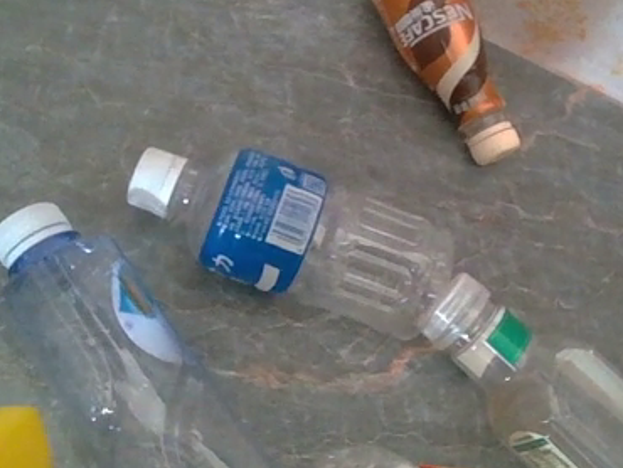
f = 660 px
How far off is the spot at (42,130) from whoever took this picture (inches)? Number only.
14.2
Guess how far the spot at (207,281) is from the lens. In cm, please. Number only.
35.2
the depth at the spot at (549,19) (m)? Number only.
0.482
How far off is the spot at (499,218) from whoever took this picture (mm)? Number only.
429
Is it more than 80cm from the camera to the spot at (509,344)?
nope
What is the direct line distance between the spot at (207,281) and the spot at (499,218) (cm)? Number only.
19.6
